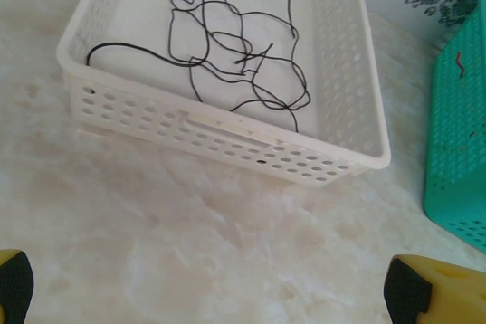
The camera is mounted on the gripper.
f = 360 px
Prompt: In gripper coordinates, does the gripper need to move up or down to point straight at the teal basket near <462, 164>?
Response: Go down.

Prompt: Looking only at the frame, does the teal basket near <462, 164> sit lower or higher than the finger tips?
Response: The teal basket near <462, 164> is higher in the frame.

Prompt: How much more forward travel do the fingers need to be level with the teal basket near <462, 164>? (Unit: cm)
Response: The teal basket near <462, 164> is 22.3 cm ahead.

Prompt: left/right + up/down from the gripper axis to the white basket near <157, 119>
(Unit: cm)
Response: It's 3.6 cm left and 2.6 cm down.

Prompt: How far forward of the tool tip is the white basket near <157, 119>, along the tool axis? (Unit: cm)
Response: That'd be 16.7 cm.

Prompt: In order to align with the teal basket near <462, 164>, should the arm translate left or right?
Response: From what I can see, right.

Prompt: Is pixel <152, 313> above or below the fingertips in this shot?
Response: Pixel <152, 313> appears below the fingertips in the shot.

